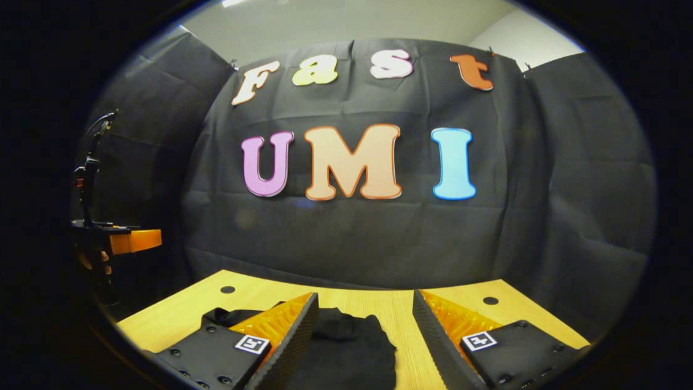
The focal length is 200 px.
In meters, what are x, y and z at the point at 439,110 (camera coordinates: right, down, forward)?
(0.354, -0.395, 0.676)

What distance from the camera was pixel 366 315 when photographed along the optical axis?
0.437m

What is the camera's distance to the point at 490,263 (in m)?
0.588

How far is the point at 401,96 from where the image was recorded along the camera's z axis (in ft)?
2.344

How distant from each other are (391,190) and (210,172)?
900 millimetres

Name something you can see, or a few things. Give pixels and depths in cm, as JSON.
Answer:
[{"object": "wooden counter", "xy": [414, 356], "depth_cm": 25.6}, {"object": "garment", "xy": [345, 362], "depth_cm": 24.5}]

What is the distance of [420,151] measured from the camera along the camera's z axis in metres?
0.689

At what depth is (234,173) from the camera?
843 millimetres

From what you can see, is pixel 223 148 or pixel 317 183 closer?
pixel 317 183

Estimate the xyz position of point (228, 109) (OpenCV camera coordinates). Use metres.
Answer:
(-0.664, -0.572, 0.894)

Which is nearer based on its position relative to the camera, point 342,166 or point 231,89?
point 342,166

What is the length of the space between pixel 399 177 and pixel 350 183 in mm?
179

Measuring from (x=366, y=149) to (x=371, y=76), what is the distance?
0.417m

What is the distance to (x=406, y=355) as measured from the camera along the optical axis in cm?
26.2

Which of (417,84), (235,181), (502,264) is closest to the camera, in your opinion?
(502,264)

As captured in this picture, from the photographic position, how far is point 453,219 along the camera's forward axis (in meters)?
0.642

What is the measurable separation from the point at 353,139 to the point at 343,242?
0.442 m

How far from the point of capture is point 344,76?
2.580 ft
